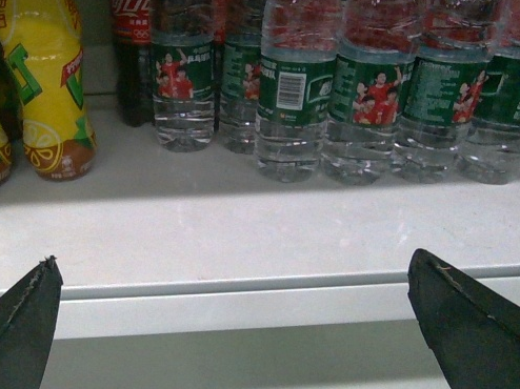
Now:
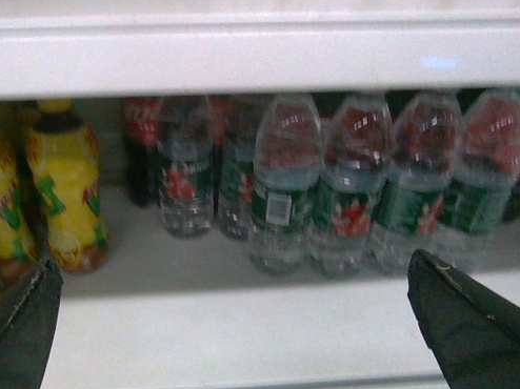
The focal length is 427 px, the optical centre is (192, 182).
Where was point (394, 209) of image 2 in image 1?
[425, 93]
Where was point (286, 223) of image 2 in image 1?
[300, 108]
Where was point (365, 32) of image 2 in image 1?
out of view
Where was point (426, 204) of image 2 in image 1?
[464, 84]
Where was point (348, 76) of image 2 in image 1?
out of view
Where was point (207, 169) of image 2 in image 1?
[207, 62]
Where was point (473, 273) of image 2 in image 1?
[513, 179]
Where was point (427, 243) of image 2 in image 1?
[463, 138]
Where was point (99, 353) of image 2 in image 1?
[78, 251]
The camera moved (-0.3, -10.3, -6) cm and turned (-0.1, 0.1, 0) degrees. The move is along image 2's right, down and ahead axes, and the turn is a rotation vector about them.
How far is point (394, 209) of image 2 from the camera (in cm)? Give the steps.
Match in image 1: (425, 93)
Lens distortion: small
With the camera's turn undone = (425, 93) rotated by (0.1, -0.1, 0) degrees = (424, 92)
Parallax in y = 92 - 209 = -117 px
Pixels from centre = 92 - 182 = -90 px
Depth = (focal length * move down - pixels from centre * move ahead) / parallax = (427 * (-10.3) - (-90) * (-6)) / (-117) = (-4398.1 - 540) / (-117) = -4938.1 / (-117) = 42.2 cm
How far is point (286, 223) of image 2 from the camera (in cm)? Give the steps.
Match in image 1: (300, 108)
Lens distortion: small
With the camera's turn undone = (300, 108) rotated by (0.1, -0.1, 0) degrees = (299, 107)
Parallax in y = 107 - 223 = -116 px
Pixels from centre = 107 - 182 = -75 px
Depth = (focal length * move down - pixels from centre * move ahead) / parallax = (427 * (-10.3) - (-75) * (-6)) / (-116) = (-4398.1 - 450) / (-116) = -4848.1 / (-116) = 41.8 cm
